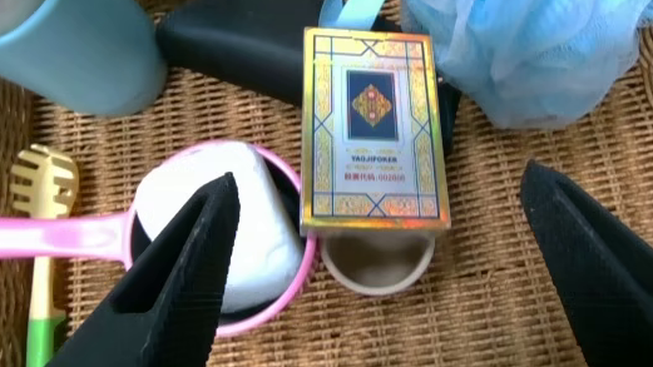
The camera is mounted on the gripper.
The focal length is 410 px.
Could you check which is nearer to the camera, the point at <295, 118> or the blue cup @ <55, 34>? The blue cup @ <55, 34>
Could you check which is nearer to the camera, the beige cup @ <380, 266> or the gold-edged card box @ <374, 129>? The gold-edged card box
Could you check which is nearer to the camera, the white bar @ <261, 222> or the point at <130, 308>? The point at <130, 308>
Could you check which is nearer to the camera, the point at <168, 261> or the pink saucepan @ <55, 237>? The point at <168, 261>
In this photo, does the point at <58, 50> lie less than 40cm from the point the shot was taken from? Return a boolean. True
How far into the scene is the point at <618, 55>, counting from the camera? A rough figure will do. Roughly 17cm
